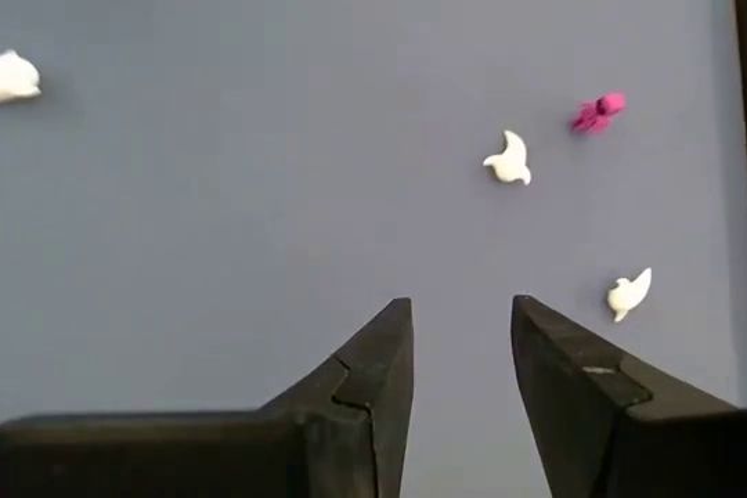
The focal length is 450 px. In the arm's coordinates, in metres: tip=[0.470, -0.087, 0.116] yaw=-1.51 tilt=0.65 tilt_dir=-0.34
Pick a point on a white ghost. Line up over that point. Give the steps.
White ghost: pixel (8, 78)
Spot straight below the gripper: (371, 337)
Gap right in the image ≈ -0.155 m
Gap up in the image ≈ 0.100 m
Image right, in the arm's axes = (cos(yaw), sin(yaw)) = (cos(-1.51), sin(-1.51)) = (0.061, -0.998)
Image up, in the arm's axes = (-sin(yaw), cos(yaw)) = (0.998, 0.061)
Move = gap right * image right + gap up * image up = -0.155 * (0.061, -0.998) + 0.100 * (0.998, 0.061) = (0.090, 0.161) m
Goal = tip + move = (0.470, -0.087) + (0.090, 0.161) = (0.560, 0.074) m
Distance to move = sqrt(0.090^2 + 0.161^2) = 0.184 m
Lined up before moving (within 0.02 m)? 0.184 >= 0.02, so no
